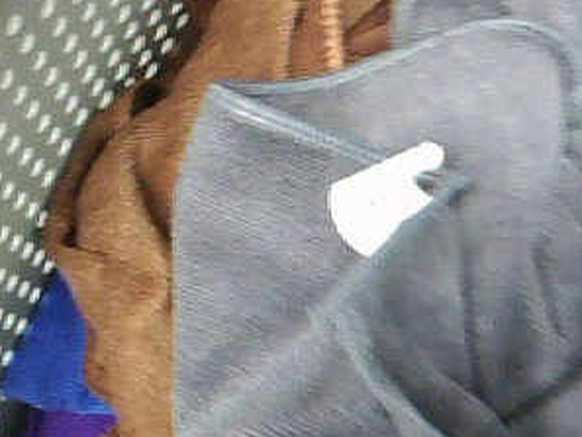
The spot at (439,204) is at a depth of 23 centimeters.
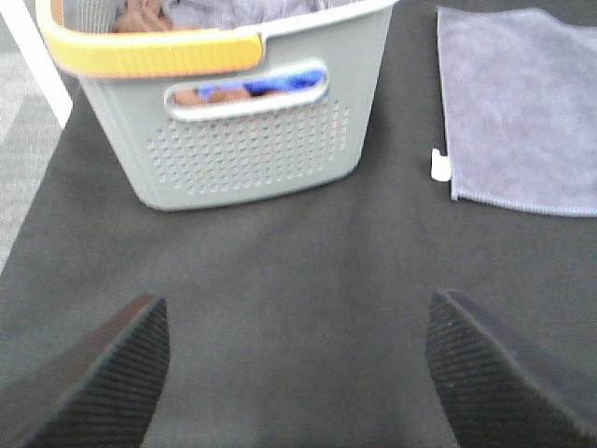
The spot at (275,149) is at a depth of 40 centimeters.
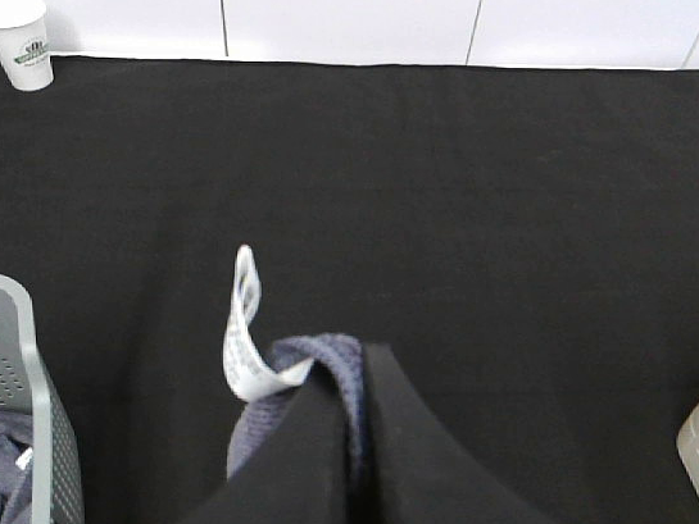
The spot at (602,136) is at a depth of 94 centimeters.
